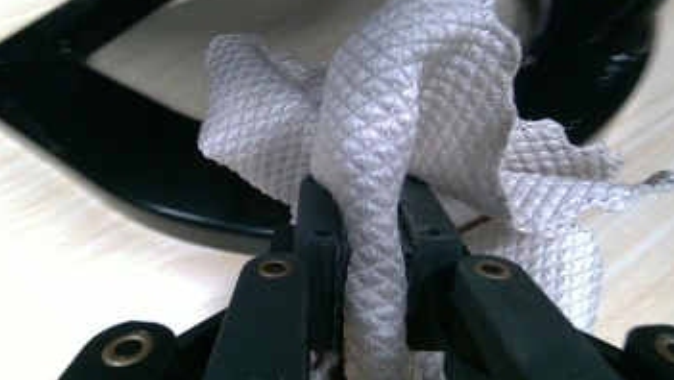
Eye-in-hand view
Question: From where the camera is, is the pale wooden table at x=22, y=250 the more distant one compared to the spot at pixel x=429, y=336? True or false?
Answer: True

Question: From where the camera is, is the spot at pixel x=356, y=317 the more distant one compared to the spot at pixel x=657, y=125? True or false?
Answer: False

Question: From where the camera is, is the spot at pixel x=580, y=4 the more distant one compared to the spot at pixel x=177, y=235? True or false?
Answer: True

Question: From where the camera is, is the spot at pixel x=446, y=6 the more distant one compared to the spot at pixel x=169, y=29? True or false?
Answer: False

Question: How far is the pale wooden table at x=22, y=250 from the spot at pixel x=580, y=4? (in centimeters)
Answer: 24.7 cm

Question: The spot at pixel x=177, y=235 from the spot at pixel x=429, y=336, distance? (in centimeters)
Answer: 8.8 cm

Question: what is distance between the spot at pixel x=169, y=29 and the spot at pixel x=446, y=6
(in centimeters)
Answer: 15.9 cm

